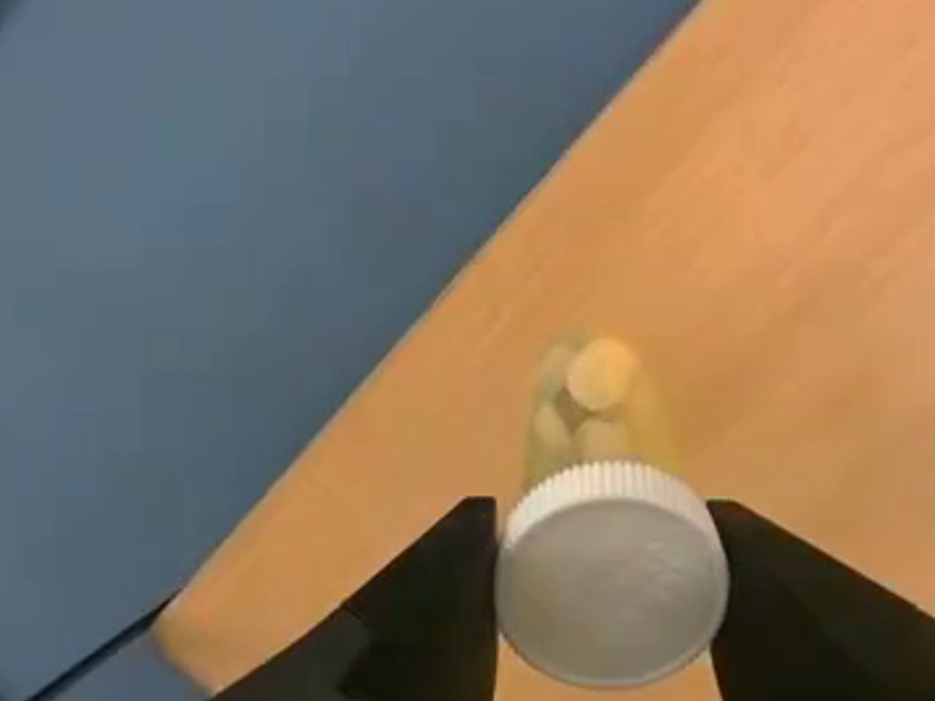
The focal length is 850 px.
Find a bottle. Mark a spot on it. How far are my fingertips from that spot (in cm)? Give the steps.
Where the fingertips would meet: pixel (604, 537), depth: about 11.0 cm
Bottle: pixel (613, 563), depth: about 9.4 cm
Forward = object depth - fingertip depth = 9.4 - 11.0 = -1.6 cm
Right of the fingertips: about 0.0 cm
Down from the fingertips: about 0.0 cm
Straight-line distance = sqrt(forward^2 + right^2 + down^2) = sqrt((-1.6)^2 + 0.0^2 + 0.0^2) = 1.6 cm
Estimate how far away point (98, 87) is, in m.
0.249
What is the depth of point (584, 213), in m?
0.195
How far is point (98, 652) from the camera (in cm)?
28.1
